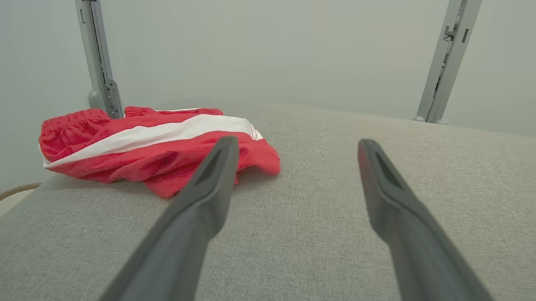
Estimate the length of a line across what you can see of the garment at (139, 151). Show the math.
True size ~ 25.2 cm
Endpoints: (41, 150), (277, 154)
Size in the image = sqrt((277 - 41)**2 + (154 - 150)**2) = 236 px
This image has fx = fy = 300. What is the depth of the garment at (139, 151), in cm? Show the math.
Depth = focal length * true size / size in the image = 300 * 25.2 / 236 = 32.0 cm
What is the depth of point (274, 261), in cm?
25.7
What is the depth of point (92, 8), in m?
0.865
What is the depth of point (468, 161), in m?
0.410
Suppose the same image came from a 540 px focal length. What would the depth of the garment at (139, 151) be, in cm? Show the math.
Depth = focal length * true size / size in the image = 540 * 25.2 / 236 = 57.7 cm
